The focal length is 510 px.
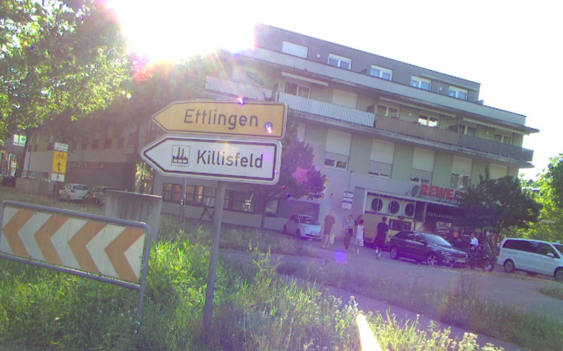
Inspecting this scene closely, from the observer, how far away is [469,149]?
40.1 metres

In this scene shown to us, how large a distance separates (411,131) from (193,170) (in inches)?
1394

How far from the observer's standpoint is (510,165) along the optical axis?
41.9 m

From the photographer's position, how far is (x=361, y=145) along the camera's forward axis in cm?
3897

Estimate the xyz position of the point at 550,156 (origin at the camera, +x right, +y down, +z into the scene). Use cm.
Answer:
(3057, -210, 5697)

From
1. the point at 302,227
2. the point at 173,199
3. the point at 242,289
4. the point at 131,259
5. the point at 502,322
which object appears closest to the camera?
the point at 131,259

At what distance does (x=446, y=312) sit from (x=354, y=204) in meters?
30.2

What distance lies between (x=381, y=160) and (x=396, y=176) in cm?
172

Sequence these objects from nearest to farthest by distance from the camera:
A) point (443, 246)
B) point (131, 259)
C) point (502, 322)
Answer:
point (131, 259)
point (502, 322)
point (443, 246)

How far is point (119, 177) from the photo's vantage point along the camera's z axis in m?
48.0

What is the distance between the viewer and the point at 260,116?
3059 cm

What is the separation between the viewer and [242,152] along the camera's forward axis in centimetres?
484

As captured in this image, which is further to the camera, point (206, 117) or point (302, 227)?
point (206, 117)

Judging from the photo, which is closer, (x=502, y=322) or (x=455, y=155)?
(x=502, y=322)

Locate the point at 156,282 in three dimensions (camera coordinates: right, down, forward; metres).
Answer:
(-1.44, 1.19, 5.79)

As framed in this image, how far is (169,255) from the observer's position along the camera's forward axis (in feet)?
27.5

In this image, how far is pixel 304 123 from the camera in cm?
3720

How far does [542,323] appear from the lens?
8.23 metres

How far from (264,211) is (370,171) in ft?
36.8

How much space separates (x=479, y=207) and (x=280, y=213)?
1467cm

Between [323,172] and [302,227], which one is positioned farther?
[323,172]

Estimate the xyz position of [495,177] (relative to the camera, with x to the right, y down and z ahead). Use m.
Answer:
(18.33, 0.18, 42.98)

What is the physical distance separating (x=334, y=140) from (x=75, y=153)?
114ft
